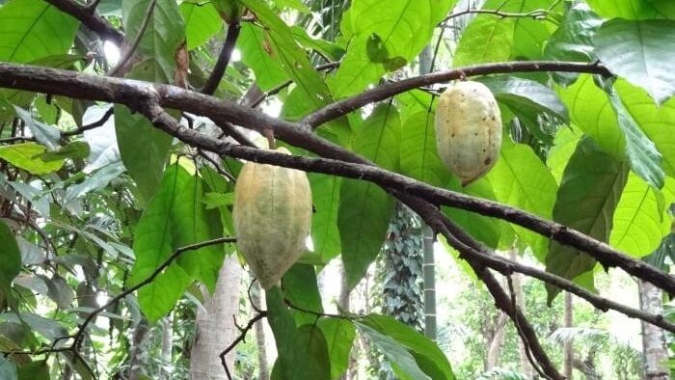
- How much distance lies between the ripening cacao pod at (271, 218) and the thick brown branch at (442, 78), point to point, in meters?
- 0.290 m
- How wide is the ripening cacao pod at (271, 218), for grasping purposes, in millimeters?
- 77 mm
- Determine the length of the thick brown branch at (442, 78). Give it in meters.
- 0.344 m
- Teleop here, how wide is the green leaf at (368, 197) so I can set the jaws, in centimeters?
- 6.8 cm
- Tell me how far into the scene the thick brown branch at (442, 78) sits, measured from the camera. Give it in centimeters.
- 125.0 cm
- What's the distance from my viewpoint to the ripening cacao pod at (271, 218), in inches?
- 42.8 in
